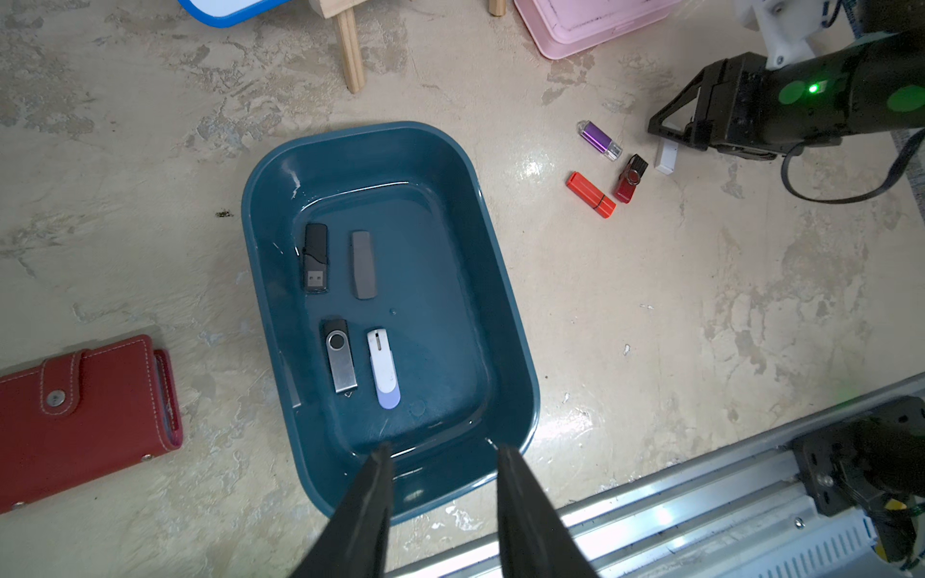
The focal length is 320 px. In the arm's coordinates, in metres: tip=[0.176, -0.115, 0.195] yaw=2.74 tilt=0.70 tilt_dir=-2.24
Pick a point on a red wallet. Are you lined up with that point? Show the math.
Red wallet: at (85, 420)
Going straight down, the gripper lands at: (402, 392)
Gap right in the picture: about -0.205 m
Gap up in the picture: about -0.011 m
Picture right, in the arm's axes = (cos(yaw), sin(yaw)) = (cos(2.74), sin(2.74)) = (-0.920, 0.391)
Picture up, in the arm's axes = (-sin(yaw), cos(yaw)) = (-0.391, -0.920)
Move = gap right * picture right + gap up * picture up = -0.205 * (-0.920, 0.391) + (-0.011) * (-0.391, -0.920) = (0.193, -0.070) m
Goal = tip + move = (0.176, -0.115) + (0.193, -0.070) = (0.369, -0.185) m
Length of the move = sqrt(0.193^2 + (-0.070)^2) = 0.205 m
Lined up (within 0.02 m)? 0.205 >= 0.02, so no
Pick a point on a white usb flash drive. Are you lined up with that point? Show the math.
White usb flash drive: at (667, 157)
Going straight down, the gripper lands at: (402, 392)
Gap right in the picture: about 0.294 m
Gap up in the picture: about 0.234 m
Picture right, in the arm's axes = (cos(yaw), sin(yaw)) = (cos(2.74), sin(2.74)) = (-0.920, 0.391)
Picture up, in the arm's axes = (-sin(yaw), cos(yaw)) = (-0.391, -0.920)
Move = gap right * picture right + gap up * picture up = 0.294 * (-0.920, 0.391) + 0.234 * (-0.391, -0.920) = (-0.362, -0.100) m
Goal = tip + move = (0.176, -0.115) + (-0.362, -0.100) = (-0.186, -0.215) m
Length of the move = sqrt((-0.362)^2 + (-0.100)^2) = 0.376 m
Lined up (within 0.02 m)? 0.376 >= 0.02, so no
